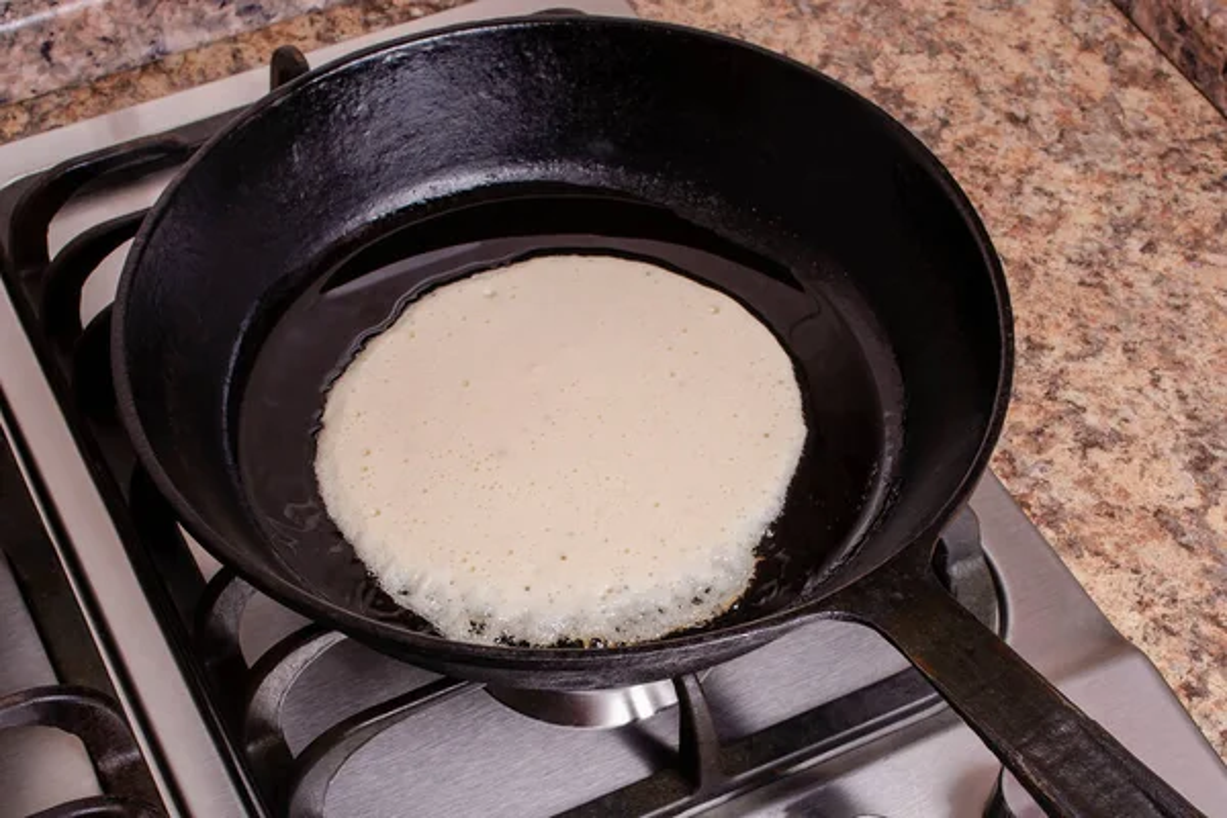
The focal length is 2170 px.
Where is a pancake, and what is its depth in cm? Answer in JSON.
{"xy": [561, 452], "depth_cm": 72.3}
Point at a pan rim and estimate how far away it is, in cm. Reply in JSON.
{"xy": [534, 655], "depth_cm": 58.5}
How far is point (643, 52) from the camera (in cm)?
78.9
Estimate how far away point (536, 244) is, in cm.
79.9
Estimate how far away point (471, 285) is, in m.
0.782
